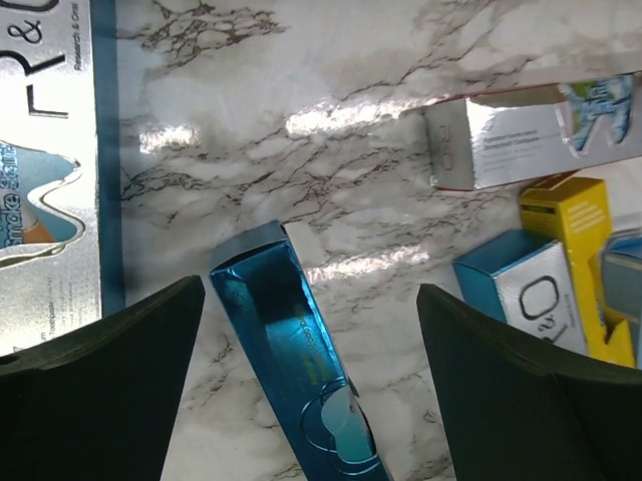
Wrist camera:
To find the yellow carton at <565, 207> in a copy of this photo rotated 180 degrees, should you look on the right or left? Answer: Left
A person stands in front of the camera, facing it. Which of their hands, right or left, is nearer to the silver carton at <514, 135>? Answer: Left
